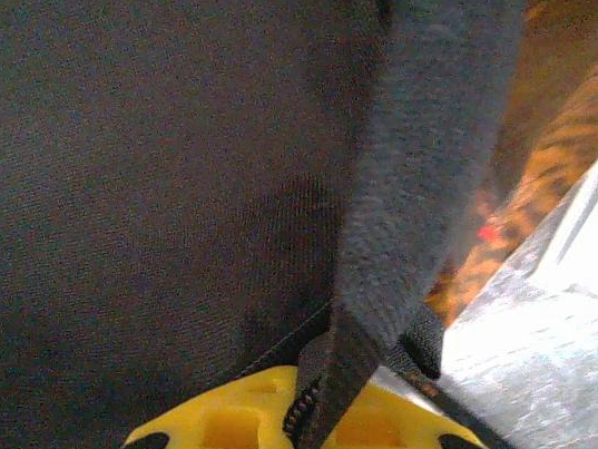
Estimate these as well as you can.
Estimate depth: point (146, 167). Give it in cm. Digits only. -> 17.5
Which object, point (482, 439) or point (319, 18), has more distance to the camera? -> point (482, 439)
Find the distance between point (163, 72) and the camera. Give it in cm. Digits only. -> 17.0
Which of point (327, 165) and point (16, 333) is at the front, depth-wise? -> point (327, 165)
Find the depth of point (226, 126). Give it in cm. Digits only. -> 16.5
